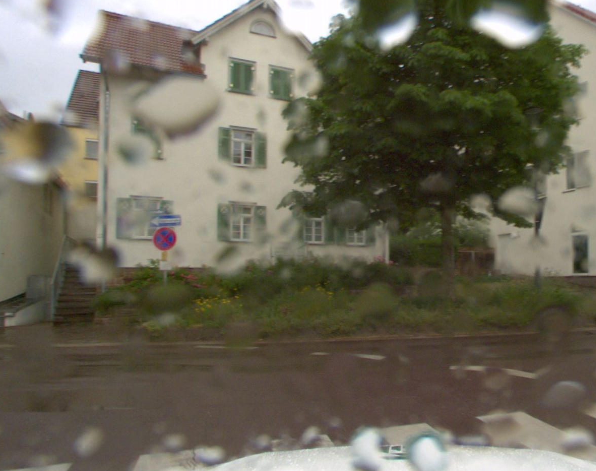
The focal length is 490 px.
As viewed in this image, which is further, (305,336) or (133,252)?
(133,252)

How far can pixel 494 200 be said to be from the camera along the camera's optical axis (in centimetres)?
1295

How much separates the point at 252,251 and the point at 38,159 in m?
10.7

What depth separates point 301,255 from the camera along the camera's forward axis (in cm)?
1749

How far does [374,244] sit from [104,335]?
32.2ft

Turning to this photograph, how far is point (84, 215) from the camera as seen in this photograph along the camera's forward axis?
2799 cm

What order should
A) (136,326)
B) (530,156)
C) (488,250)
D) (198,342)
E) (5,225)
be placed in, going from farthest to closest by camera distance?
(488,250) > (5,225) > (136,326) > (198,342) > (530,156)

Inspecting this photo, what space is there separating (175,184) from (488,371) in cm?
1363

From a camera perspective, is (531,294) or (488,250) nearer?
(531,294)

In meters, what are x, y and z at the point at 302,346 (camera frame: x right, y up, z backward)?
(0.16, -2.24, -10.12)

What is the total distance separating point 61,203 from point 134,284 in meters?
13.8

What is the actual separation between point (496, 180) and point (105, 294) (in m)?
11.5

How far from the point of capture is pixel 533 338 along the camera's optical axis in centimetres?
1030

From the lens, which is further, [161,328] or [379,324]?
[161,328]

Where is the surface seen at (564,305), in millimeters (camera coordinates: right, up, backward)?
(6141, -1579, -10365)

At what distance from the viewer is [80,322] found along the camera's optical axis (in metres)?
15.7

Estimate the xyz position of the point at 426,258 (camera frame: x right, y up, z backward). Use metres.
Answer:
(6.06, -1.06, -22.26)

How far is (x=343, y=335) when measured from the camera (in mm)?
10939

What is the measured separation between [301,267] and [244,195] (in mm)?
3855

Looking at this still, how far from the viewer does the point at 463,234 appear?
2476cm

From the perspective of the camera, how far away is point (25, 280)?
19.9 meters

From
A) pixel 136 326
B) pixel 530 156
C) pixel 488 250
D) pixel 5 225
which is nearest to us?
pixel 530 156

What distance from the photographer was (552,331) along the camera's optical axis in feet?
32.8
